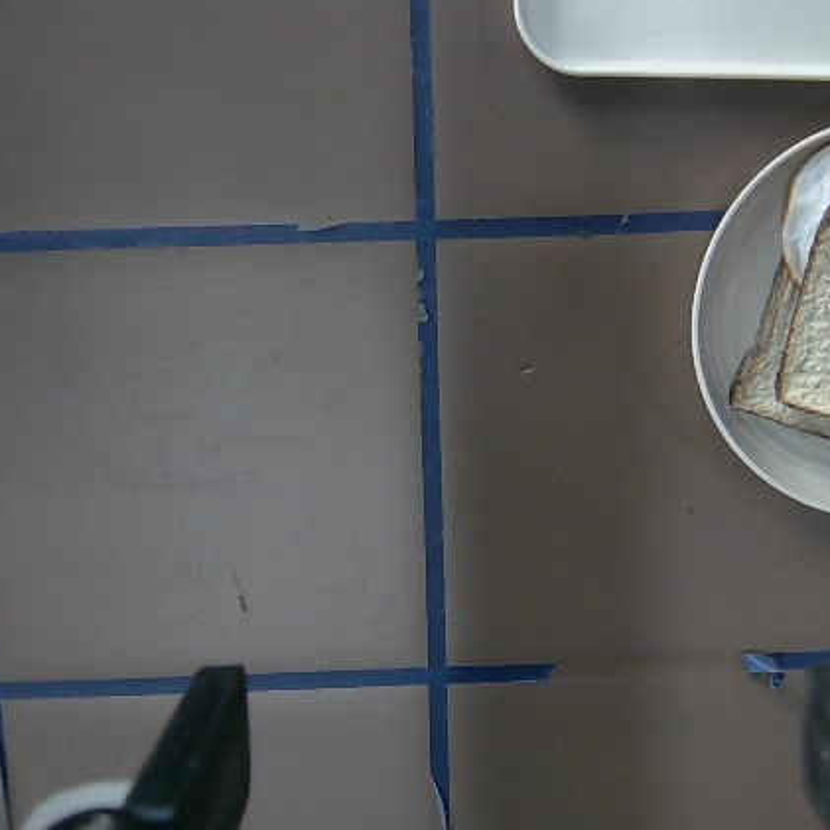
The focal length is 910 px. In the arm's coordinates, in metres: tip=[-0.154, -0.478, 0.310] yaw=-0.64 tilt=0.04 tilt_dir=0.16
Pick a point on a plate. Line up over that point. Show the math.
Plate: pixel (829, 476)
Where the gripper would land: (459, 418)
Gap right in the image ~ 0.190 m
Gap up in the image ~ -0.033 m
Image right, in the arm's axes = (cos(yaw), sin(yaw)) = (cos(-0.64), sin(-0.64)) = (0.802, -0.597)
Image up, in the arm's axes = (-sin(yaw), cos(yaw)) = (0.597, 0.802)
Move = gap right * image right + gap up * image up = 0.190 * (0.802, -0.597) + (-0.033) * (0.597, 0.802) = (0.133, -0.140) m
New position = tip + move = (-0.154, -0.478) + (0.133, -0.140) = (-0.021, -0.618) m
Distance to move = sqrt(0.133**2 + (-0.140)**2) = 0.193 m
Lined up already (within 0.02 m)? 0.193 >= 0.02, so no
